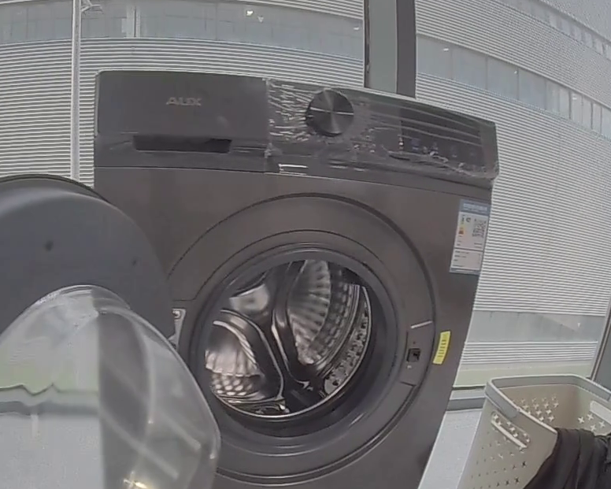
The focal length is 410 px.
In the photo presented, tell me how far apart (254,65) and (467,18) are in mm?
780

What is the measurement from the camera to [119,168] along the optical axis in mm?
464

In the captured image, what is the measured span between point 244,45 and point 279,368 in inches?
34.78

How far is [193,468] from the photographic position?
338mm

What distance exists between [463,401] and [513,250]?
58.6 centimetres

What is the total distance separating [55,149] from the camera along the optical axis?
99.1cm

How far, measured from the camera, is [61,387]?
0.232 meters

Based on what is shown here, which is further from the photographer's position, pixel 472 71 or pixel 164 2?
pixel 472 71

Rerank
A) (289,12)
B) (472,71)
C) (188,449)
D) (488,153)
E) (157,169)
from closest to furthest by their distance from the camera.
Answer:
(188,449) < (157,169) < (488,153) < (289,12) < (472,71)

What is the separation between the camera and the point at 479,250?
2.199ft

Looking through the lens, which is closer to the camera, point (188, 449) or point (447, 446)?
point (188, 449)

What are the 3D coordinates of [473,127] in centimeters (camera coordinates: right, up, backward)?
(25.7, 17.7, -63.8)

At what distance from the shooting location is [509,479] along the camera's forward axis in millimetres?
773

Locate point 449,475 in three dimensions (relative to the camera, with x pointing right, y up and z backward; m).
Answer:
(0.451, -0.622, -1.095)

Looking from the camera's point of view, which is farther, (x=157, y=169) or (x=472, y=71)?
(x=472, y=71)

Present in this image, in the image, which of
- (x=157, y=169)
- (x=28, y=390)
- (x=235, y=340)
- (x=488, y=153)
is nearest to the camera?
(x=28, y=390)

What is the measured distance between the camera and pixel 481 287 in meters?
1.570

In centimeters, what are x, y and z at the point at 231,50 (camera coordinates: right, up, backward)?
(-17.6, 55.3, -113.6)

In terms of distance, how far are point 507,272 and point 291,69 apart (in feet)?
3.515

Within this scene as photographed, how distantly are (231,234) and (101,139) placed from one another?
7.91 inches

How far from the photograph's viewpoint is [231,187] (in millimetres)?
516

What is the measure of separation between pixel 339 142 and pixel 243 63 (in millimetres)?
742

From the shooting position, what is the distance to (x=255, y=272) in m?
0.545
